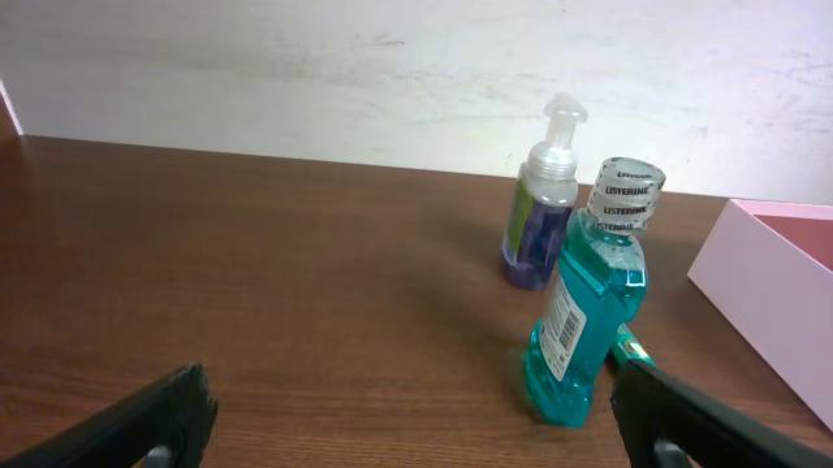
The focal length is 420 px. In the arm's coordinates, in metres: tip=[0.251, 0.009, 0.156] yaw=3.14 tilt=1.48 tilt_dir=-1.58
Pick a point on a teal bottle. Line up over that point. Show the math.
Teal bottle: at (603, 273)
Where the gripper would land: below the picture
Offset right in the picture ~ 0.104 m
Offset up in the picture ~ 0.116 m
Picture right, in the arm's axes = (cos(yaw), sin(yaw)) = (cos(3.14), sin(3.14)) = (-1.000, 0.002)
Picture up, in the arm's axes = (-sin(yaw), cos(yaw)) = (-0.002, -1.000)
Move = offset right * picture right + offset up * picture up = 0.104 * (-1.000, 0.002) + 0.116 * (-0.002, -1.000) = (-0.104, -0.116) m
New position = tip + move = (0.251, 0.009) + (-0.104, -0.116) = (0.147, -0.107) m
Length of the move = sqrt((-0.104)**2 + (-0.116)**2) = 0.156 m
Lined up already (within 0.02 m)? 0.156 >= 0.02, so no
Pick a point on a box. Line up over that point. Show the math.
Box: at (762, 268)
Where the gripper would land: below the picture
Offset right in the picture ~ 0.308 m
Offset up in the picture ~ 0.228 m
Picture right, in the arm's axes = (cos(yaw), sin(yaw)) = (cos(3.14), sin(3.14)) = (-1.000, 0.002)
Picture up, in the arm's axes = (-sin(yaw), cos(yaw)) = (-0.002, -1.000)
Move = offset right * picture right + offset up * picture up = 0.308 * (-1.000, 0.002) + 0.228 * (-0.002, -1.000) = (-0.308, -0.227) m
New position = tip + move = (0.251, 0.009) + (-0.308, -0.227) = (-0.057, -0.218) m
Length of the move = sqrt((-0.308)**2 + (-0.227)**2) = 0.383 m
Lined up already (within 0.02 m)? 0.383 >= 0.02, so no
